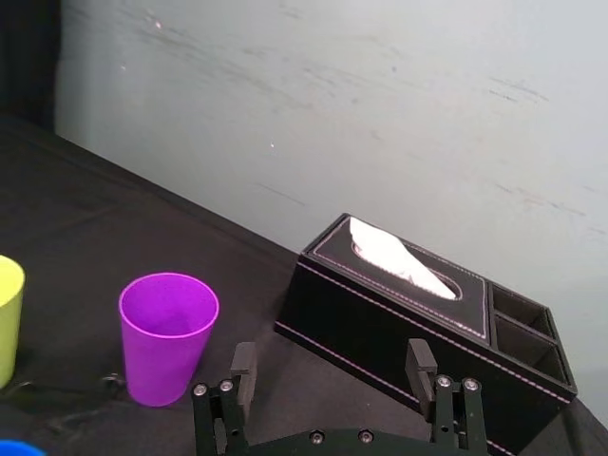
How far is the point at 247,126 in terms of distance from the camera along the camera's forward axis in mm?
760

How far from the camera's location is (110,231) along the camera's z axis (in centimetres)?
43.1

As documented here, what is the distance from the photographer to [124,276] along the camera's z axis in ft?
1.228

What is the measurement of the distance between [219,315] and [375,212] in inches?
16.71

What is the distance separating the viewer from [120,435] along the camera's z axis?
247 millimetres

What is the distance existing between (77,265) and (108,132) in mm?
662

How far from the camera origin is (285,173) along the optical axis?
2.495 ft

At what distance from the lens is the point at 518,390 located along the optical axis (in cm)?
29.2

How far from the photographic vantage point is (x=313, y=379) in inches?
13.26

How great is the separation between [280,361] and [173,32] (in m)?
0.713

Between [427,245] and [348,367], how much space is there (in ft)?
1.321

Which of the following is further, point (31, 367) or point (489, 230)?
point (489, 230)

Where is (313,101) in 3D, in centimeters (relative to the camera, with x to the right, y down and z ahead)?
(1.2, -24.5, 68.9)

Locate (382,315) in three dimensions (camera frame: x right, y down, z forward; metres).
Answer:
(0.063, 0.069, 0.317)

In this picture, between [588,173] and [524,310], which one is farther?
[588,173]

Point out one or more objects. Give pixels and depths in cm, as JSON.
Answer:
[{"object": "purple cup", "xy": [168, 337], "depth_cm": 22.6}, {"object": "yellow-green cup", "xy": [7, 317], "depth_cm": 21.9}]

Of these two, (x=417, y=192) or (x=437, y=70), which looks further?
(x=417, y=192)

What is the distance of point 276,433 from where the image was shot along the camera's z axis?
0.925 ft
